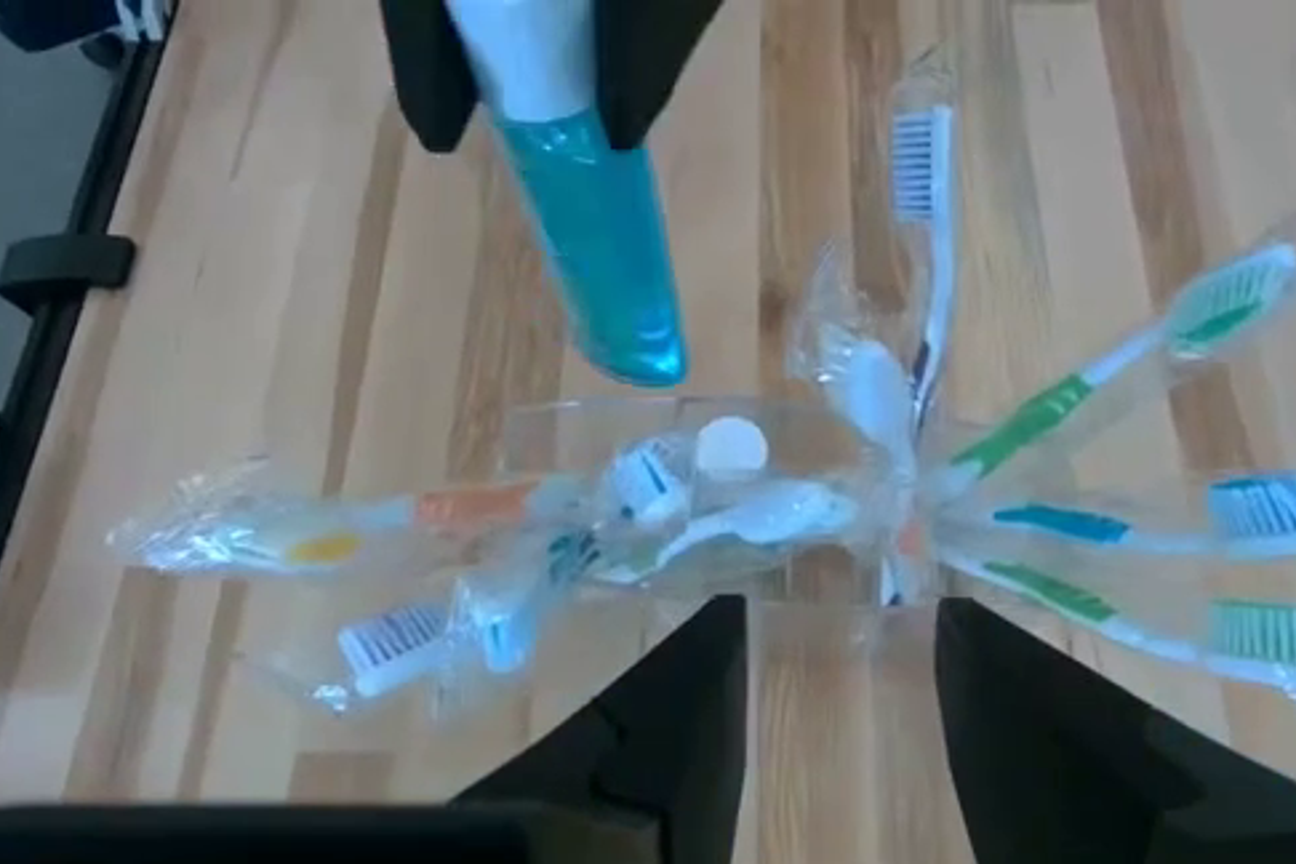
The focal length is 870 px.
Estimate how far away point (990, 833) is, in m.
0.087
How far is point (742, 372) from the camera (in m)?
0.376
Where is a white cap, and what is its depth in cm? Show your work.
Position in the image: (556, 65)
Edges: (470, 61), (593, 61)
Span in pixels = 593 - 470 = 123 px
Physical span ≈ 1.6 cm
Distance = focal length * physical span / span in pixels = 870 * 1.6 / 123 = 11.3 cm
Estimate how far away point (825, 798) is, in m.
0.314
